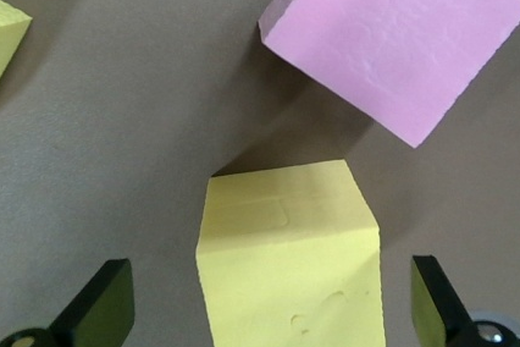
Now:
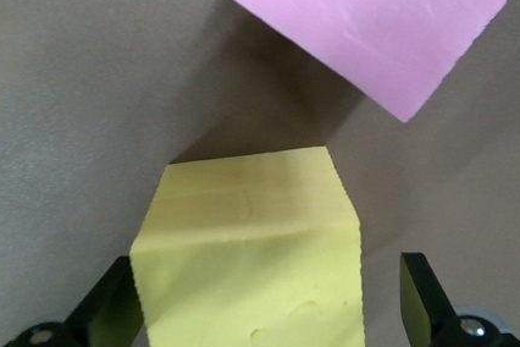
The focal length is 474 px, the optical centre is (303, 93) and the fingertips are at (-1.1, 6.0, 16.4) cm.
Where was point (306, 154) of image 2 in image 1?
[329, 167]
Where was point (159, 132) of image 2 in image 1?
[202, 150]
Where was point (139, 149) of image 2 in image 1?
[186, 165]
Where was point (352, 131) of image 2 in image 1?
[366, 145]
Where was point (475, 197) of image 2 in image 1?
[473, 199]
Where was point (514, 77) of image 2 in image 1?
[506, 98]
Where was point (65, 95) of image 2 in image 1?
[123, 121]
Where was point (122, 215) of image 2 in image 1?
[171, 221]
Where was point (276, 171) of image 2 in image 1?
[305, 183]
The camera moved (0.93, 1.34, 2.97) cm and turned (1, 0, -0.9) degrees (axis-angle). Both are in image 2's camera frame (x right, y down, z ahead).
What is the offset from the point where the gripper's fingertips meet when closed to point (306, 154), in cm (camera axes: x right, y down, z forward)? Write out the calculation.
Same point in image 1: (329, 167)
Lens distortion: small
Without the rotation = (329, 167) rotated by (-1, 0, 0.9) degrees = (328, 176)
Disparity in x = 328 - 306 = 22 px
Pixels from centre = 328 - 303 = 25 px
Depth = (focal length * move right - pixels from centre * move ahead) / disparity = (474 * 0.93 - 25 * 2.97) / 22 = (440.82 - 74.25) / 22 = 366.57 / 22 = 16.7 cm
Right of the camera = (x - centre x) * depth / focal length = (306 - 303) * 16.7 / 474 = 0.1 cm
Down from the camera = (y - centre y) * depth / focal length = (154 - 93) * 16.7 / 474 = 2.1 cm
Offset = (right, down, depth) - fingertips = (0.1, 2.1, 16.7) - (-1.1, 6.0, 16.4) = (1.2, -3.9, 0.3) cm
Is that point where the fingertips would close? no
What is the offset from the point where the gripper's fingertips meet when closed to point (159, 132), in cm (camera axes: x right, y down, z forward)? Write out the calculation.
Same point in image 1: (202, 150)
Lens distortion: small
Without the rotation = (202, 150) rotated by (-1, 0, 0.9) degrees = (201, 157)
Disparity in x = 201 - 159 = 42 px
Pixels from centre = 201 - 303 = -102 px
Depth = (focal length * move right - pixels from centre * move ahead) / disparity = (474 * 0.93 - (-102) * 2.97) / 42 = (440.82 - (-302.94)) / 42 = 743.76 / 42 = 17.7 cm
Right of the camera = (x - centre x) * depth / focal length = (159 - 303) * 17.7 / 474 = -5.4 cm
Down from the camera = (y - centre y) * depth / focal length = (132 - 93) * 17.7 / 474 = 1.5 cm
Offset = (right, down, depth) - fingertips = (-5.4, 1.5, 17.7) - (-1.1, 6.0, 16.4) = (-4.3, -4.5, 1.3) cm
Is that point where the fingertips would close? no
